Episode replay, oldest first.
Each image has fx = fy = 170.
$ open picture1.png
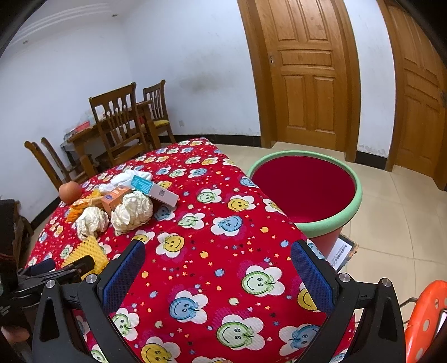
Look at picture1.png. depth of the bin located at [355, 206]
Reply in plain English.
21.4 cm, roughly.
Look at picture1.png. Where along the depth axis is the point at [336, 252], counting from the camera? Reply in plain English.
Its depth is about 39.3 cm.
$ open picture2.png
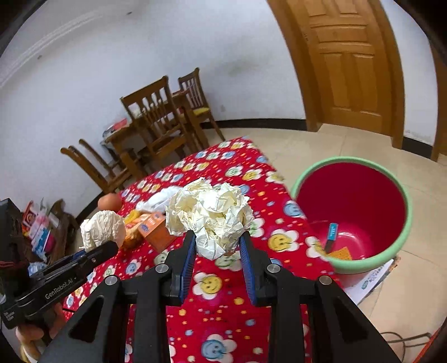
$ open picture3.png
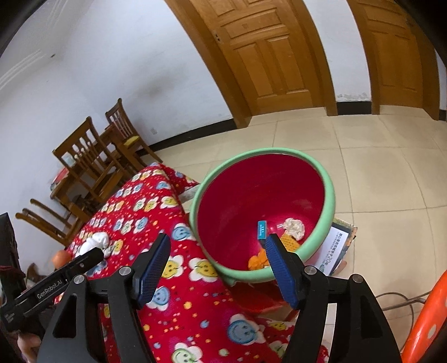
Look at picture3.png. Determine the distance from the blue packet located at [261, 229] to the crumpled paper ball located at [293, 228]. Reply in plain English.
approx 8.8 cm
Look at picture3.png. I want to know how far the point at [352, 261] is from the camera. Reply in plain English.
Maybe 49.1 cm.
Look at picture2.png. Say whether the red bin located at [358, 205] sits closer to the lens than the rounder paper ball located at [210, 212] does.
Nope.
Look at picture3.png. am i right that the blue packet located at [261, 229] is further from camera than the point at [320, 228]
Yep.
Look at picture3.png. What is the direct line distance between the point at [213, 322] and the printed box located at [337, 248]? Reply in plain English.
They're about 36.9 cm apart.
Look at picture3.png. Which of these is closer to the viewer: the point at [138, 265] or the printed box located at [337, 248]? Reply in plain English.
The point at [138, 265] is in front.
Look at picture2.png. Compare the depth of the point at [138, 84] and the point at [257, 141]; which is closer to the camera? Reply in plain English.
The point at [257, 141], I think.
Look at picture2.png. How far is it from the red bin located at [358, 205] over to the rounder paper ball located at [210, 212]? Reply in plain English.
Close to 40.9 cm.
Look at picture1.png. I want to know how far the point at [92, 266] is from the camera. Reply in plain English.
It's about 15.2 cm away.
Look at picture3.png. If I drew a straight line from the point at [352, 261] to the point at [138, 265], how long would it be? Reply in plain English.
Approximately 74.3 cm.
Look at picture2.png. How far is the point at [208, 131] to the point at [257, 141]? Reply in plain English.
About 99.4 cm.
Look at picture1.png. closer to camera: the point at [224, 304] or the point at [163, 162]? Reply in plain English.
That's the point at [224, 304].
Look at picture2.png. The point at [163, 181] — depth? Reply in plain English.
Around 46.4 cm.
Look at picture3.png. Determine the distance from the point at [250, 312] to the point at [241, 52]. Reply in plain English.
Straight line: 173.9 cm.
